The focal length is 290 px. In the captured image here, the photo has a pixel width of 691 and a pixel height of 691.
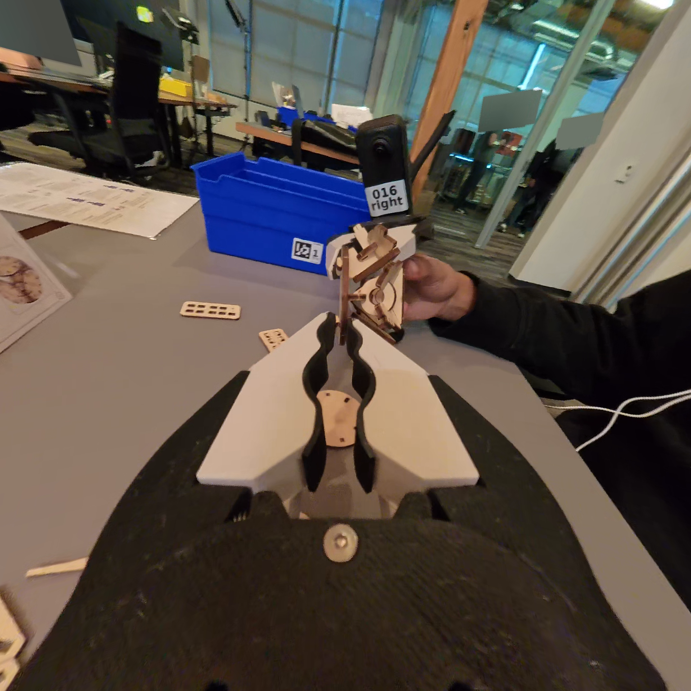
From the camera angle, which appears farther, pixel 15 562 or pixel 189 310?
pixel 189 310

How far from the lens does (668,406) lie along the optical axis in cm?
25.1

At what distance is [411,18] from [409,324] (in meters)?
6.567

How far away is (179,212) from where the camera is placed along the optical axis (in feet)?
1.610

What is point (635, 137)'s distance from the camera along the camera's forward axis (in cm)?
216.8

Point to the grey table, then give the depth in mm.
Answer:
(131, 374), 217 mm

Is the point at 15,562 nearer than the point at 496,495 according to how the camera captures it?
No

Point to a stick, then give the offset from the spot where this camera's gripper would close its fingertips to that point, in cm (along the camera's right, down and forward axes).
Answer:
(56, 566), offset (-12.6, 11.1, -2.6)

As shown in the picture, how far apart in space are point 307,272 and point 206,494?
38.7 cm

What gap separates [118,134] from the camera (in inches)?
60.67

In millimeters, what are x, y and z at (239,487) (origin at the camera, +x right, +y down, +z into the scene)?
(-23, 31, 63)

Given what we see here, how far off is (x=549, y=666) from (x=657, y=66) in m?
3.403

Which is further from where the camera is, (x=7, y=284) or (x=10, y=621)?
(x=7, y=284)

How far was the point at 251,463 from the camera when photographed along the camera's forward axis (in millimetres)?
67

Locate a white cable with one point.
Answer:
[617, 411]

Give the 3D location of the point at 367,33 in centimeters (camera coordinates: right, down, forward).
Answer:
(36.9, -528.6, 491.4)

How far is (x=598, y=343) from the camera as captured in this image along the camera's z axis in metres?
0.323

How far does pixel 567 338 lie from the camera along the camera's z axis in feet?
1.082

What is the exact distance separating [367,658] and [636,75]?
3.477 meters

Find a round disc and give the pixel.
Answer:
[338, 419]

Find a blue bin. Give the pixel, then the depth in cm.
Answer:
(269,209), 36.2 cm

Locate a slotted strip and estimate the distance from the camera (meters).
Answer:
(210,310), 0.296 meters

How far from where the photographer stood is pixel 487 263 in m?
3.314
